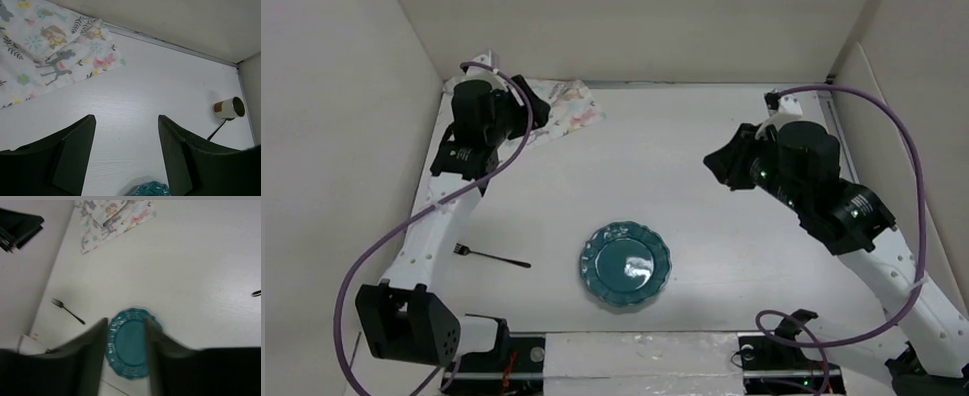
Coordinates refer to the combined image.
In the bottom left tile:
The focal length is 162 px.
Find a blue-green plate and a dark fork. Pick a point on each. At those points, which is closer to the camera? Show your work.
Blue-green plate: at (130, 347), depth ≈ 49.0 cm
Dark fork: at (67, 310), depth ≈ 66.1 cm
Depths: 49.0 < 66.1
Answer: blue-green plate
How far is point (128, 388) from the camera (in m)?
0.47
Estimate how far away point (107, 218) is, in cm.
65.6
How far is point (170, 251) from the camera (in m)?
0.51
